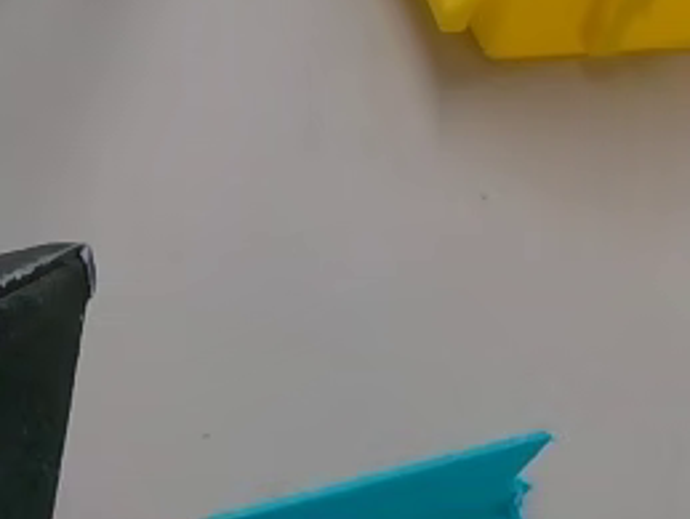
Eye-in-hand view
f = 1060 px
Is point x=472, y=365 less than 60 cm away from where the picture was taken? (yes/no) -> Yes
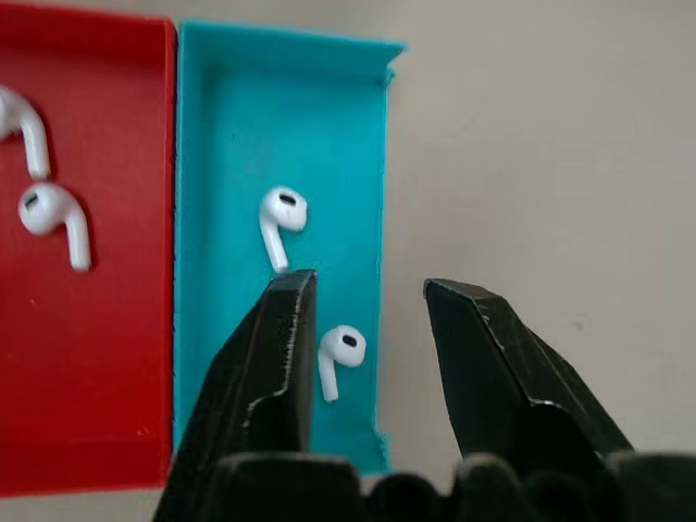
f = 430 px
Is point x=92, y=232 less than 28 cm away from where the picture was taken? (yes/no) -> Yes
